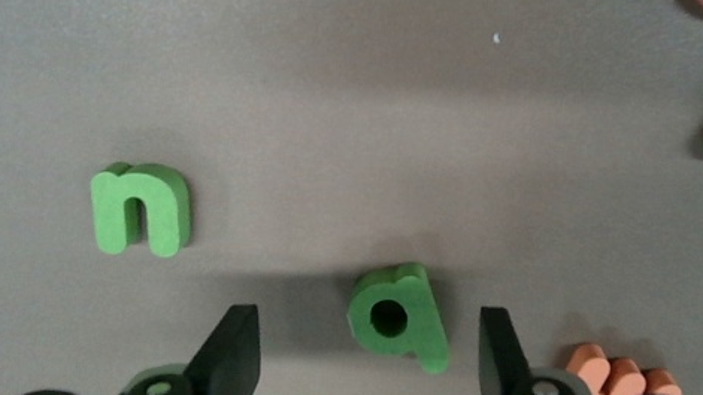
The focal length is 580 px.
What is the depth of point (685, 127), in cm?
15.4
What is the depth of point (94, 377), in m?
0.177
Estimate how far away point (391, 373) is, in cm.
17.5
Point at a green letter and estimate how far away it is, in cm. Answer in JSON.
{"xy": [118, 190], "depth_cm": 15.2}
